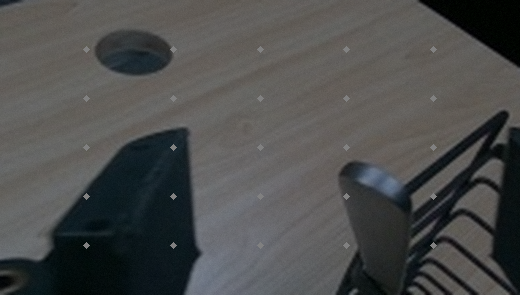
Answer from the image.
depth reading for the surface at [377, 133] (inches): 15.2
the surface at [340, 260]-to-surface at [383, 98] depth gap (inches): 4.1
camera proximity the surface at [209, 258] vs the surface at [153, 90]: surface at [209, 258]
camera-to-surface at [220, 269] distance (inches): 11.6
